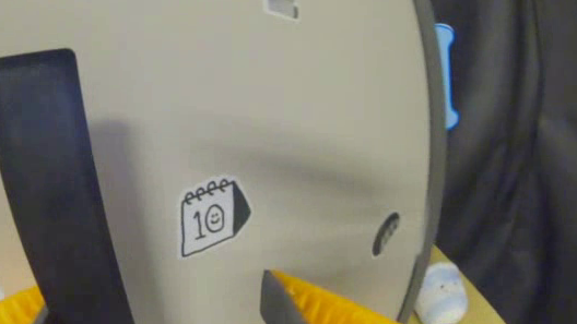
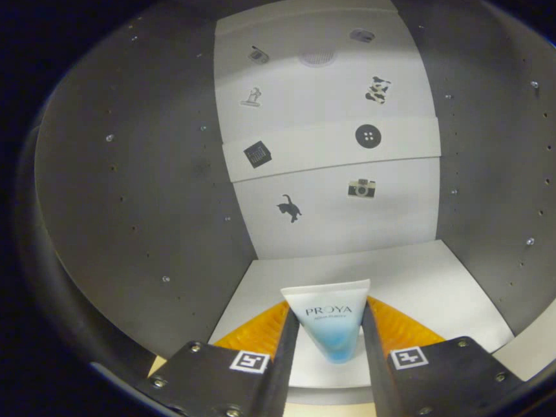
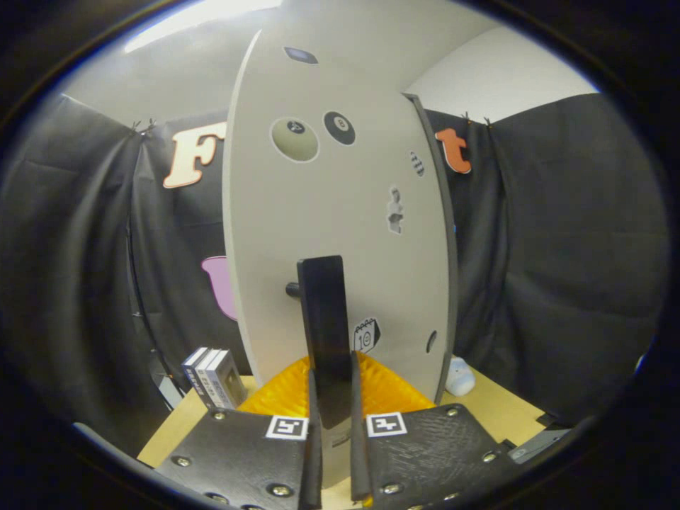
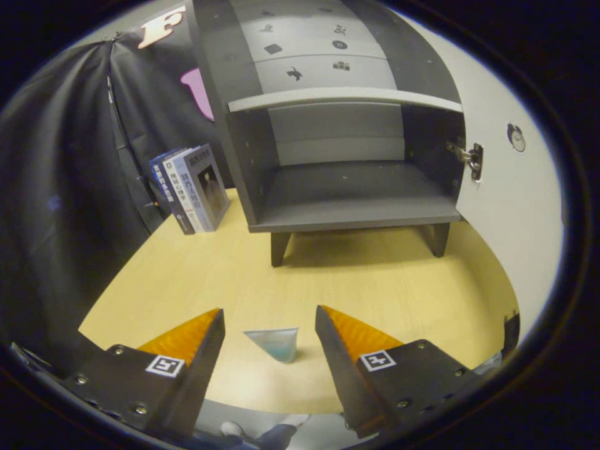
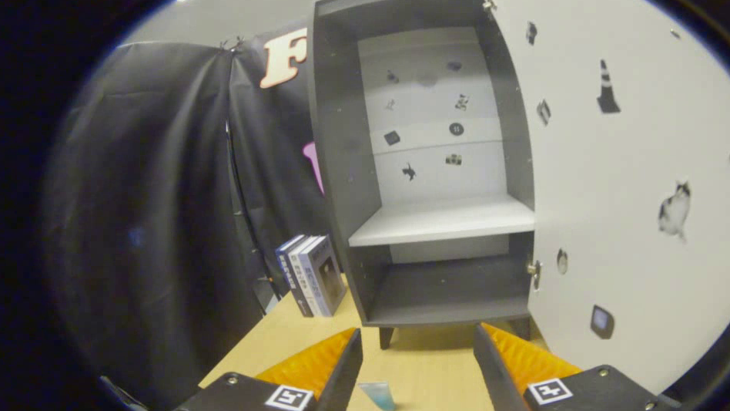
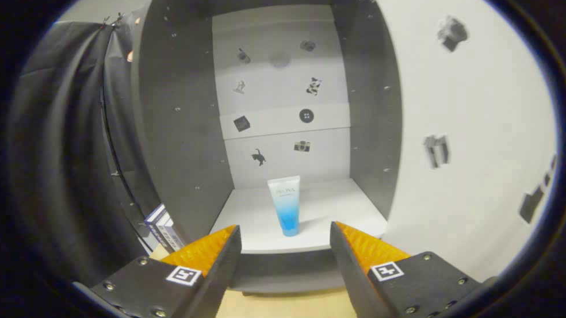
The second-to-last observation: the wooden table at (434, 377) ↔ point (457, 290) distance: 0.237 m.
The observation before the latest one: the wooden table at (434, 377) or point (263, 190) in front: The wooden table at (434, 377).
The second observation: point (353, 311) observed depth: 0.108 m.
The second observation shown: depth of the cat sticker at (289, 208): 0.351 m.
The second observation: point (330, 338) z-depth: 0.115 m.
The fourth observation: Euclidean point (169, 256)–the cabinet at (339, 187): 0.488 m.
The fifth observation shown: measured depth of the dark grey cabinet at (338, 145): 0.476 m.
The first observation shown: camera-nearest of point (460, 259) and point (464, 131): Point (464, 131).
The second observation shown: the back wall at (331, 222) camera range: 0.341 m.
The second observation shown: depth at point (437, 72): 0.178 m.
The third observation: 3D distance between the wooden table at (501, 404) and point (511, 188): 1.141 m.
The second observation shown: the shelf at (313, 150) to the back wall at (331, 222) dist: 0.136 m.
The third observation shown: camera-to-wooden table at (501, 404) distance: 0.479 m.
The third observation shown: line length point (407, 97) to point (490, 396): 1.053 m.
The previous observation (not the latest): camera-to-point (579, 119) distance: 0.174 m.
